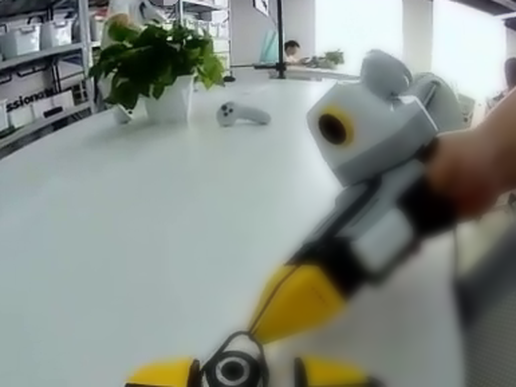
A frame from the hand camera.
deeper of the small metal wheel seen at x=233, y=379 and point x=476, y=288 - Point x=476, y=288
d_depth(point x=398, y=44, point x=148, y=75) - 347 cm
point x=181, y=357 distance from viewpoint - 16 cm
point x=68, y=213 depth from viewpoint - 34 cm
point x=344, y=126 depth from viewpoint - 17 cm
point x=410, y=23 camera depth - 388 cm
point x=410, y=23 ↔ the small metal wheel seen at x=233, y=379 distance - 564 cm
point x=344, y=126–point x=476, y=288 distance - 19 cm
